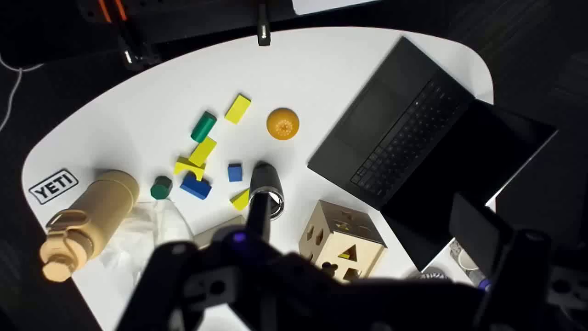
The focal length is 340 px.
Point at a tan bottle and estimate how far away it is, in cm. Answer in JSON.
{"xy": [104, 211], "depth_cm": 62.8}
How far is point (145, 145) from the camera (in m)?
0.736
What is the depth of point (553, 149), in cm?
176.6
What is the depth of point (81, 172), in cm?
74.1
